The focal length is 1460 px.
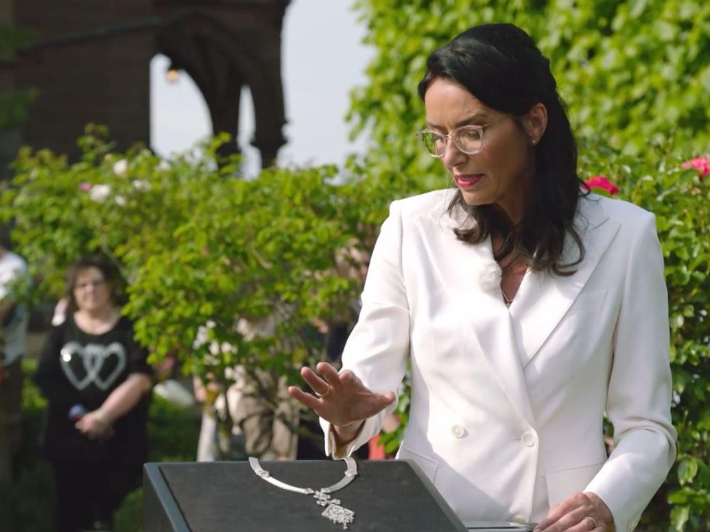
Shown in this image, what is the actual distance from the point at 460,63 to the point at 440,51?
7cm

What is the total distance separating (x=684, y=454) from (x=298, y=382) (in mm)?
2475

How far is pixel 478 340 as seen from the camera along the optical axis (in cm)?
281

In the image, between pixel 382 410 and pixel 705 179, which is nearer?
pixel 382 410

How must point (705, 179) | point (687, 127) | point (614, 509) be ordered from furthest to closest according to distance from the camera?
point (687, 127), point (705, 179), point (614, 509)

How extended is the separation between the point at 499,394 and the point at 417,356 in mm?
181

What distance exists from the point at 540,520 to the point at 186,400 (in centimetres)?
1148

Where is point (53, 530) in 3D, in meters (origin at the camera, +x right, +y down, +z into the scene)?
(-1.73, 1.52, 8.42)

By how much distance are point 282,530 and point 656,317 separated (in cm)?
94

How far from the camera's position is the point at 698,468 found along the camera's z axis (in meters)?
4.59

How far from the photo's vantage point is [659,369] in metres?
2.80

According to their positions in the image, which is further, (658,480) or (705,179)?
(705,179)

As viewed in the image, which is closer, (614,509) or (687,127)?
(614,509)

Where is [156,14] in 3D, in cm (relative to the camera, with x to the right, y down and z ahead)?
(-389, -494, 2873)

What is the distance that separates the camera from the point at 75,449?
26.6ft

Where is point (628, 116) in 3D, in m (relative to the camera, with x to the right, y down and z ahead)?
(1.59, -0.86, 8.48)

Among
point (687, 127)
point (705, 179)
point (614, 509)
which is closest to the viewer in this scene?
point (614, 509)

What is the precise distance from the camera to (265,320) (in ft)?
23.0

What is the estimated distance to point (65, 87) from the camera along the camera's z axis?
2579 cm

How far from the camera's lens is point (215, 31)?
3021 centimetres

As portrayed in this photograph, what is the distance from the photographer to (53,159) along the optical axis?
9833 mm

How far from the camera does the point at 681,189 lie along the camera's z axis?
4.93 meters

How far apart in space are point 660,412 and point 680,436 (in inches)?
75.5
